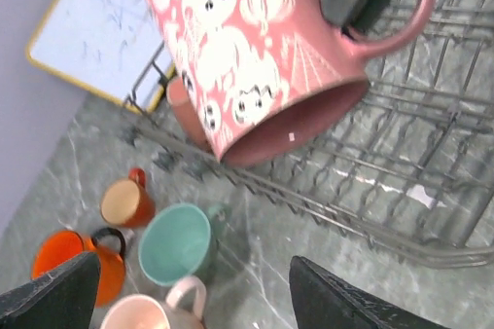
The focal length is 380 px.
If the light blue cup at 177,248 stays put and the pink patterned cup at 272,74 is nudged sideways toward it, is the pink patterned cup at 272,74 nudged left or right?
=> left
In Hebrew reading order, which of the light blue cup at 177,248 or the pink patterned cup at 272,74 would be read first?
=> the pink patterned cup
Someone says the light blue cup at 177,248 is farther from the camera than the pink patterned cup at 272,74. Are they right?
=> yes
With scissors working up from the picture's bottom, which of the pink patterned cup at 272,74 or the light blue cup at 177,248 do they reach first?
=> the light blue cup
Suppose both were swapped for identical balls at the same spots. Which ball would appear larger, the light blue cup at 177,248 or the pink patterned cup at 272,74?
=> the pink patterned cup
